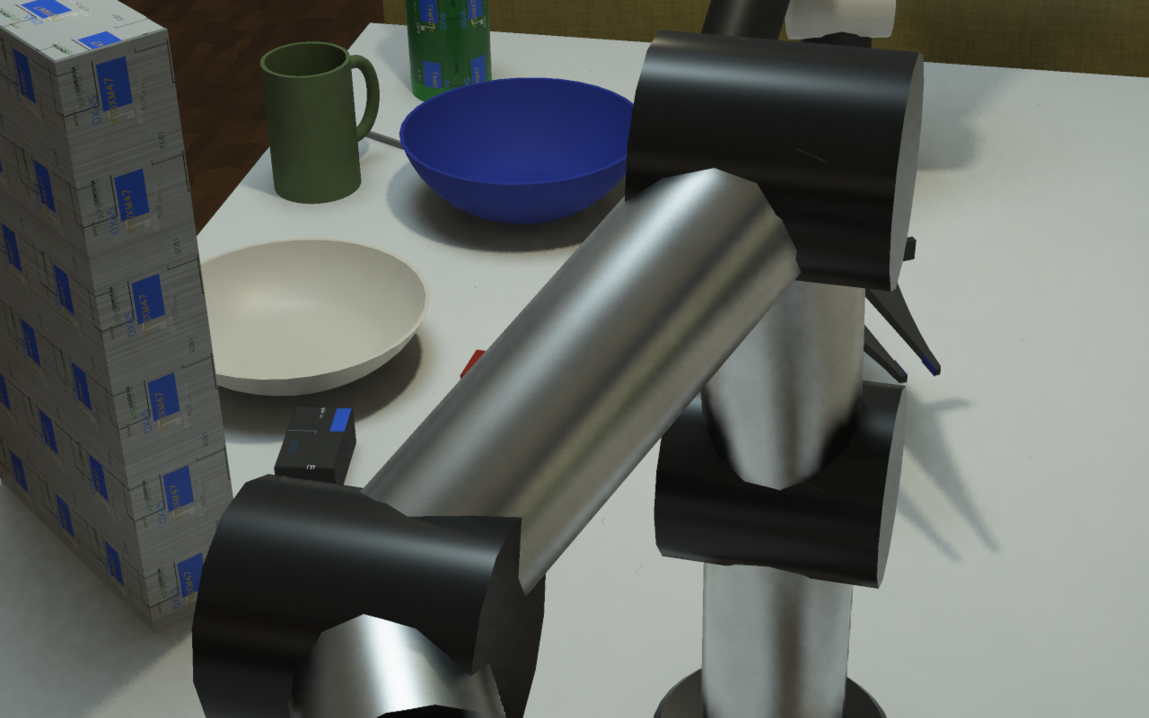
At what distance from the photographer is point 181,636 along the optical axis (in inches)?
41.07

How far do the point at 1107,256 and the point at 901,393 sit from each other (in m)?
0.61

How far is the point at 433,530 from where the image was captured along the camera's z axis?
631 mm

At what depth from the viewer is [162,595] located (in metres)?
1.04

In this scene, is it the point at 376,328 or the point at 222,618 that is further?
the point at 376,328

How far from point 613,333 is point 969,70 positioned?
106.2 cm

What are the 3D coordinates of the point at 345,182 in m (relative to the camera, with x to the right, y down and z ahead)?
(-0.172, -0.132, 1.465)

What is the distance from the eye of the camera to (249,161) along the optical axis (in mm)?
3223

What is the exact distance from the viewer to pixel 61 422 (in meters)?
1.04

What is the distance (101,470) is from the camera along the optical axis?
1017 millimetres

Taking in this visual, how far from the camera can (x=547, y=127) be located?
150.8 centimetres

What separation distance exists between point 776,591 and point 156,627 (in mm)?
375

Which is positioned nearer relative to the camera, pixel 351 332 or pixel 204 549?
pixel 204 549

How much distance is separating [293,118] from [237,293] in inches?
6.81

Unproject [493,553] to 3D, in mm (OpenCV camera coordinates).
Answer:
(-26, 62, 620)

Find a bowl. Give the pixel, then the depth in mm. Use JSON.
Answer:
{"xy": [520, 146], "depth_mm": 1507}

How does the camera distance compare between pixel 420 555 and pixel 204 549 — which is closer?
pixel 420 555

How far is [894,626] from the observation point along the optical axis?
40.86 inches
